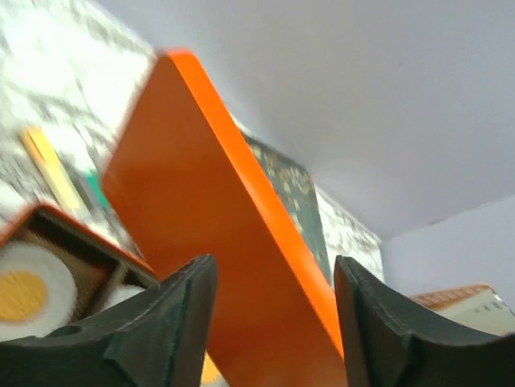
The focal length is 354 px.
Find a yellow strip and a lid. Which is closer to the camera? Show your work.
Yellow strip: at (45, 161), depth ≈ 39.0 cm
Lid: at (225, 252), depth ≈ 22.4 cm
Compare the depths: 22.4 < 39.0
Answer: lid
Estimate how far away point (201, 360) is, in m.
0.122
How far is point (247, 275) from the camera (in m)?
0.220
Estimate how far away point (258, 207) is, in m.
0.194
